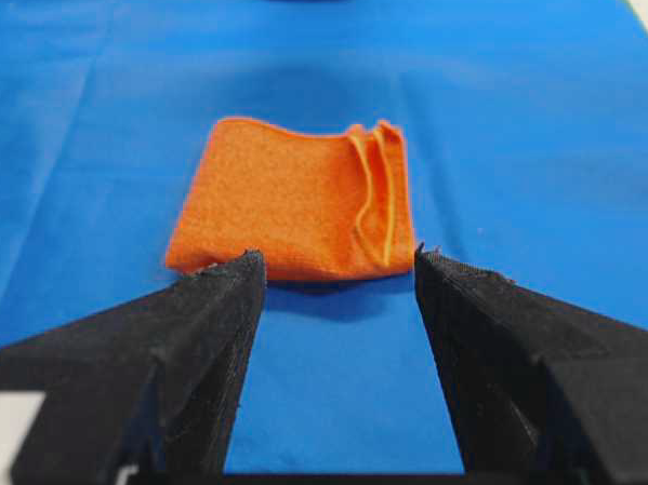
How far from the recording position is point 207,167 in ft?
1.53

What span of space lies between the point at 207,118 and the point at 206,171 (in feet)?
0.29

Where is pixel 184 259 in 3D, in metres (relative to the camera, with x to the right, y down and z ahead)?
(-0.085, 0.011, 0.417)

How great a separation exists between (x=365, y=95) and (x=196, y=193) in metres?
0.18

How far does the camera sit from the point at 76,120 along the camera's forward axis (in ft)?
1.77

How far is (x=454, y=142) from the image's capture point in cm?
51.6

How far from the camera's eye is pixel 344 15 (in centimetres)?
66.2

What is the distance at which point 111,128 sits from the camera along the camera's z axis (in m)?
0.53

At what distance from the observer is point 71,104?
0.56 m

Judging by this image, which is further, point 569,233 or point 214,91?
point 214,91

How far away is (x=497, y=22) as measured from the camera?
2.134 ft

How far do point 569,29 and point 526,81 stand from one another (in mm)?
108

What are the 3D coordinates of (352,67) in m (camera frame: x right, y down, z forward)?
(0.024, -0.151, 0.593)

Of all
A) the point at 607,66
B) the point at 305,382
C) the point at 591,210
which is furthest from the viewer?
the point at 607,66

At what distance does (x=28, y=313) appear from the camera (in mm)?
397

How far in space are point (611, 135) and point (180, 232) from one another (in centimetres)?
32.9

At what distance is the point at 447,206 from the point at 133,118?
10.08 inches

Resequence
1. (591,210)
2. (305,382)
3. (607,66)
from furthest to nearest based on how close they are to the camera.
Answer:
(607,66)
(591,210)
(305,382)

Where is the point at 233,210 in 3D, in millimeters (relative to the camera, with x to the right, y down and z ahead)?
(-59, -21, 442)

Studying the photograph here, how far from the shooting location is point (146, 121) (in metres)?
0.54

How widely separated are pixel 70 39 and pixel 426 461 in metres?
0.51

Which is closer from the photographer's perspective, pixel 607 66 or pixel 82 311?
pixel 82 311

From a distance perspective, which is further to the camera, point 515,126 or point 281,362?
point 515,126
